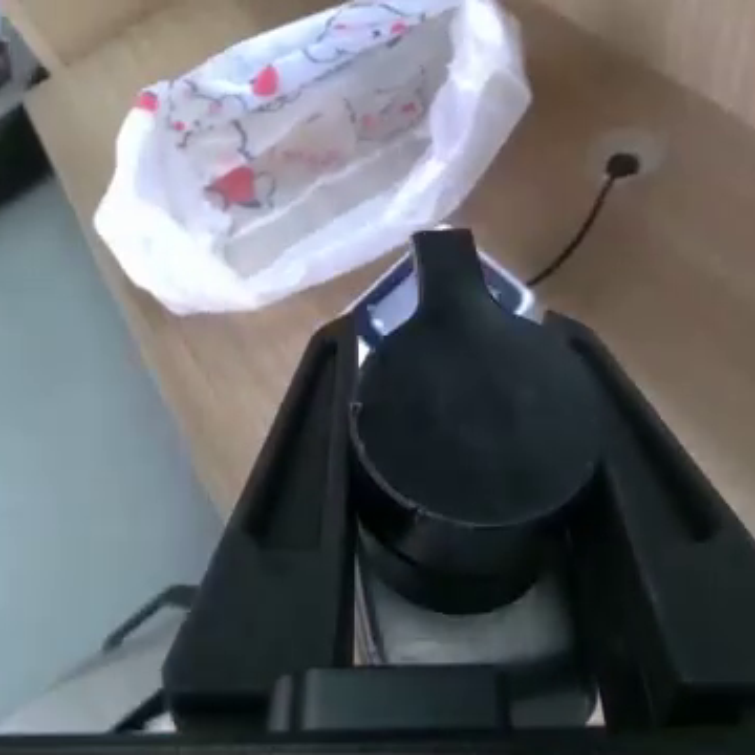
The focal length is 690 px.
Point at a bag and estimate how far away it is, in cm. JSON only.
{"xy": [300, 154], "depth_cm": 60.0}
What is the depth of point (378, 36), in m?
0.530
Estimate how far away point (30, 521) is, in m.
1.413
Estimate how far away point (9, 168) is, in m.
1.856
